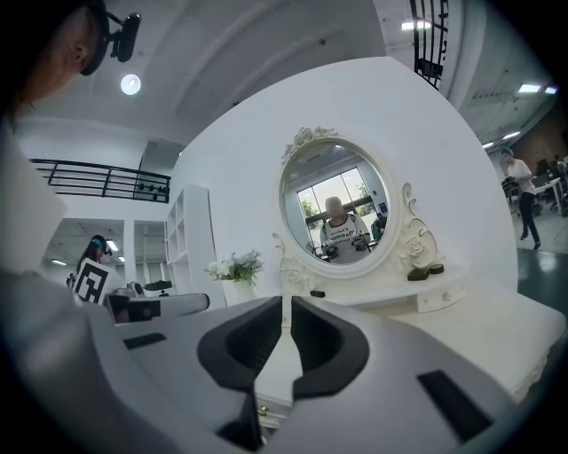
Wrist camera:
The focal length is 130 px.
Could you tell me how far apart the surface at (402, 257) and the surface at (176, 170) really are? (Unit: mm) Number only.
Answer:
4107
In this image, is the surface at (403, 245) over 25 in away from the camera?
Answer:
no
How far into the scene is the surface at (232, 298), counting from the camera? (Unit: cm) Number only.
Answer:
107.3
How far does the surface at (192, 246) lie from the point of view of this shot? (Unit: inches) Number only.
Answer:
42.1
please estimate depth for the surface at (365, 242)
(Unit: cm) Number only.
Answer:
46.0
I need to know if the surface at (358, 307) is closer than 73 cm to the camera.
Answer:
yes
